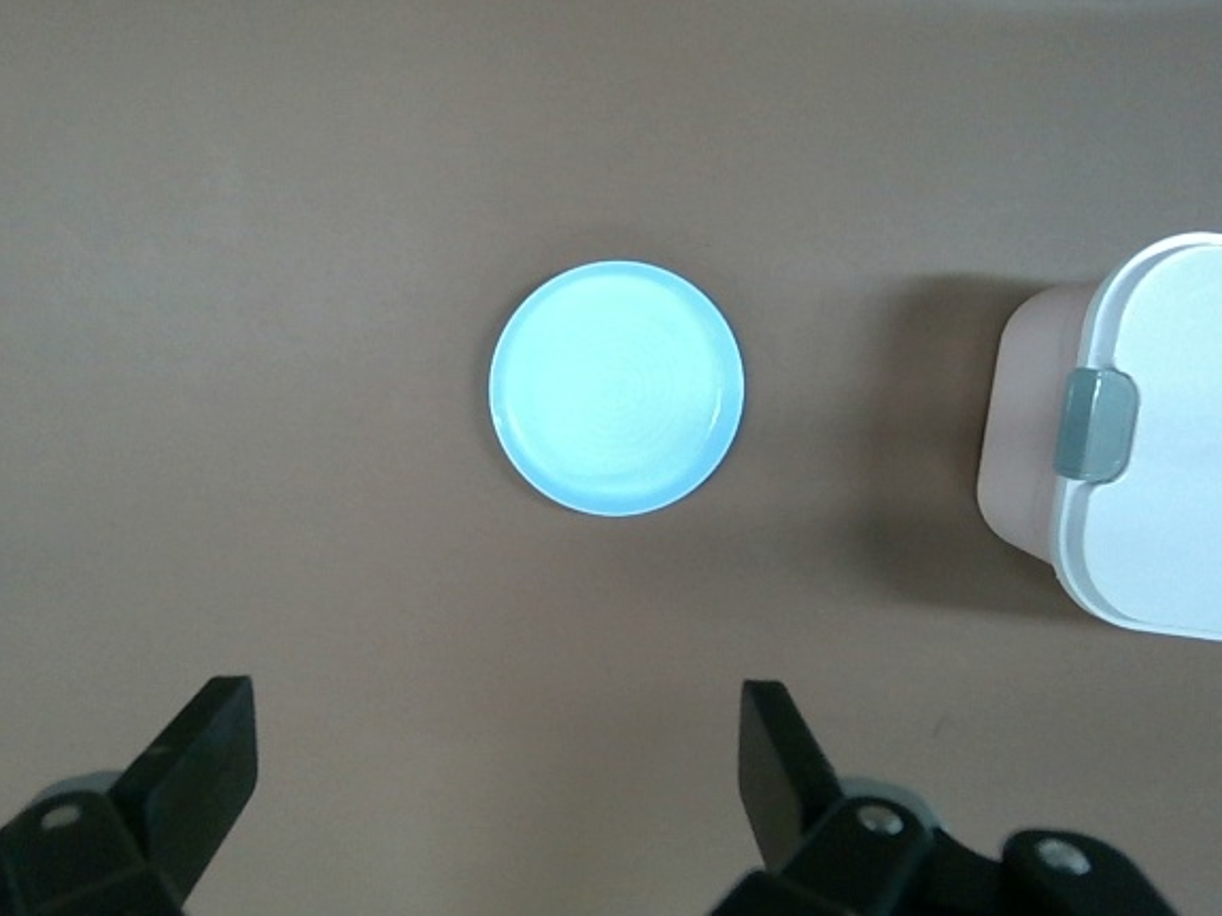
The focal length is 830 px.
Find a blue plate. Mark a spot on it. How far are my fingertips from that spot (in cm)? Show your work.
Where the fingertips would meet: pixel (497, 726), depth ≈ 16.4 cm
Blue plate: pixel (615, 372), depth ≈ 61.5 cm
Forward = object depth - fingertip depth = 61.5 - 16.4 = 45.1 cm
Right of the fingertips ≈ 6.0 cm
Down from the fingertips ≈ -9.4 cm
Distance = sqrt(forward^2 + right^2 + down^2) = sqrt(45.1^2 + 6.0^2 + (-9.4)^2) = 46.5 cm
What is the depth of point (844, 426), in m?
0.628
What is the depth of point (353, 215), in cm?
60.2
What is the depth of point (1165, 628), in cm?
49.6
